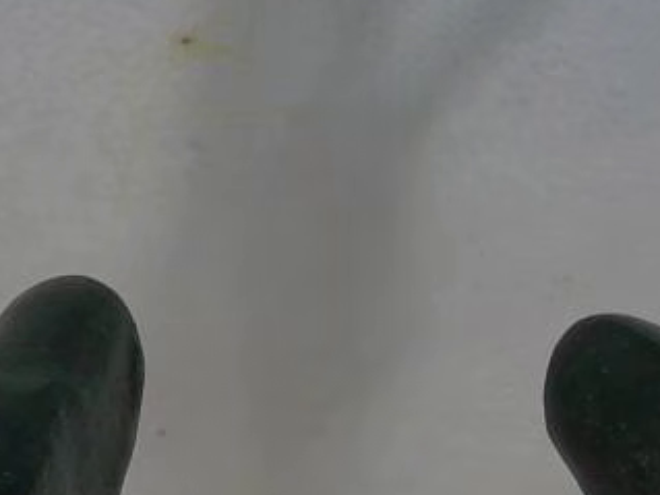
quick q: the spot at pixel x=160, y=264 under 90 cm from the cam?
yes

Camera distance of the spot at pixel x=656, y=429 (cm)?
about 8.2 cm

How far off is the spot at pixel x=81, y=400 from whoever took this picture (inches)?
about 3.0 in

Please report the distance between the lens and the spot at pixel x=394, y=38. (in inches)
about 11.3 in

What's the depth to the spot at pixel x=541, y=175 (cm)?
about 32.8 cm

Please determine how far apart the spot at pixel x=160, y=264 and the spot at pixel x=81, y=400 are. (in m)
about 0.282 m

